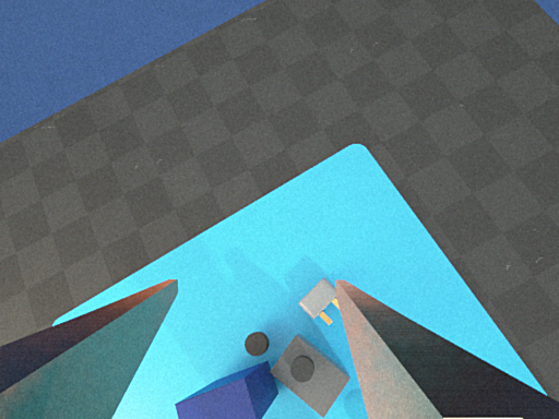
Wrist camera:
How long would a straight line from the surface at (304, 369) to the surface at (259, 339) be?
Around 7.5 centimetres.
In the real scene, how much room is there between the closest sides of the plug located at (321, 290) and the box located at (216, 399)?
Around 7.3 centimetres.
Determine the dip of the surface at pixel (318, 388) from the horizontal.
Around 0°.
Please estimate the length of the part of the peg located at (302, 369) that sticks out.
Around 1.7 centimetres.
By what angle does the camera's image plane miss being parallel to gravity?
Around 73°.
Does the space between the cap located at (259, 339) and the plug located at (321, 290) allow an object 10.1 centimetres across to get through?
No.
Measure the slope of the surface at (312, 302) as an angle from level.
Around 0°.
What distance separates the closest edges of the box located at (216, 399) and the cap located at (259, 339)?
Around 0.9 centimetres.
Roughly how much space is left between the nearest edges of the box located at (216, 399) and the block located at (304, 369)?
Around 0.6 centimetres.
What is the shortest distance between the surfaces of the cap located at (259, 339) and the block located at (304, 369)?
Around 1.9 centimetres.
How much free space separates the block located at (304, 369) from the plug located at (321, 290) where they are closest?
Around 2.4 centimetres.
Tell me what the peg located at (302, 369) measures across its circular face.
Around 2.4 centimetres.
